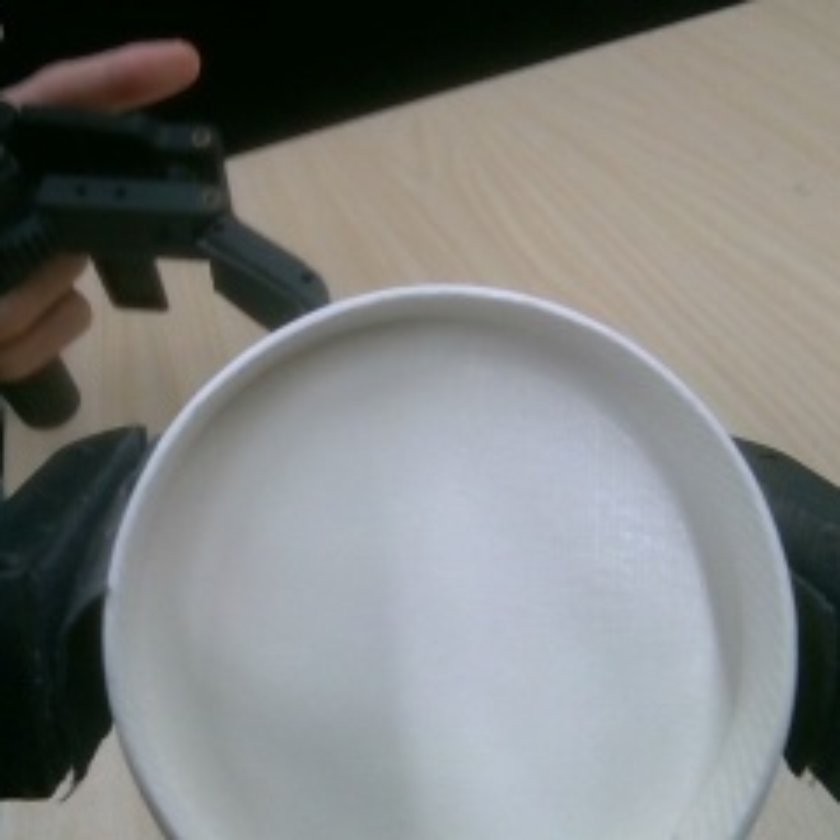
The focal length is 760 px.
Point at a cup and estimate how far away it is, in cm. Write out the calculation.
Position in the image: (456, 579)
Edge pixels: (113, 561), (785, 561)
Apparent span = 785 − 113 = 672 px
Physical span ≈ 6.4 cm
Depth = focal length × physical span ÷ apparent span = 760 × 6.4 ÷ 672 = 7.2 cm
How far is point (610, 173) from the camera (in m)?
0.390
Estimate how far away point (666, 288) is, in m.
0.332
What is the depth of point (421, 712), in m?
0.078
